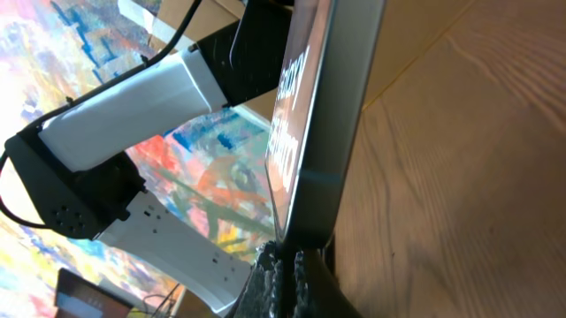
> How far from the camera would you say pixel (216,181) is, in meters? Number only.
1.077
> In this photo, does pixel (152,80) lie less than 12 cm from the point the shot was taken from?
no
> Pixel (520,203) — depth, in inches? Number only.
12.2
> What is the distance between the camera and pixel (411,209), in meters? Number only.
0.444
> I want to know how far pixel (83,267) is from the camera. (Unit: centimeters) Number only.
162.9
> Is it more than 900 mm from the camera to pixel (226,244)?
yes
